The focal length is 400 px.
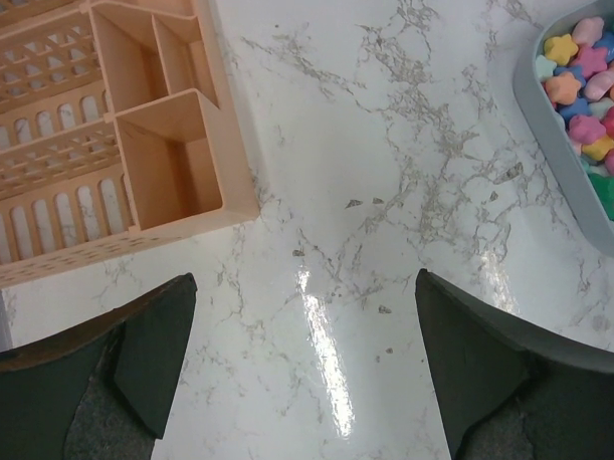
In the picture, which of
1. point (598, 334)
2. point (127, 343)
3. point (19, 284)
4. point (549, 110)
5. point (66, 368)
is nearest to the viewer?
point (66, 368)

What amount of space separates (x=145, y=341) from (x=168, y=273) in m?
0.262

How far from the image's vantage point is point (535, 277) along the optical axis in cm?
30.9

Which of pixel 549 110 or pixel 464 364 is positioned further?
pixel 549 110

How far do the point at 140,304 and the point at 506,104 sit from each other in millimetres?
318

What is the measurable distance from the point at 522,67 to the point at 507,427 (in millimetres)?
296

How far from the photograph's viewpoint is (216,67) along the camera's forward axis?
0.322 meters

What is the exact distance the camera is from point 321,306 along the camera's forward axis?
333 millimetres

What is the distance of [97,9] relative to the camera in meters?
0.276

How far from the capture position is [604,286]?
0.991ft

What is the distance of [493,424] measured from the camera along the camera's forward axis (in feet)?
0.281

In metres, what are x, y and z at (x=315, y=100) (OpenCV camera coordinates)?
(0.007, -0.111, 0.338)

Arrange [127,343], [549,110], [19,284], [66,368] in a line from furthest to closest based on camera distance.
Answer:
[19,284]
[549,110]
[127,343]
[66,368]

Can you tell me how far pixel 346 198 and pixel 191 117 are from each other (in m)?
0.138

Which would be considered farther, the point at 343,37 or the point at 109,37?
the point at 343,37

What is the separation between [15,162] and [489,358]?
0.359 m

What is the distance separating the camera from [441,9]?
1.068 feet

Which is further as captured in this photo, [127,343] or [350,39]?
[350,39]

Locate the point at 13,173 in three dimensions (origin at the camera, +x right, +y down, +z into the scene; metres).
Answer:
(-0.241, -0.047, 0.321)

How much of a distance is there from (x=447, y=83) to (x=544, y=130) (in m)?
0.083

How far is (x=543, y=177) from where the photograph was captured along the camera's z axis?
1.020 feet

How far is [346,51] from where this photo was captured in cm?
33.6

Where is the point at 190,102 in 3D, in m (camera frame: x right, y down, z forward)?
(-0.081, -0.088, 0.274)
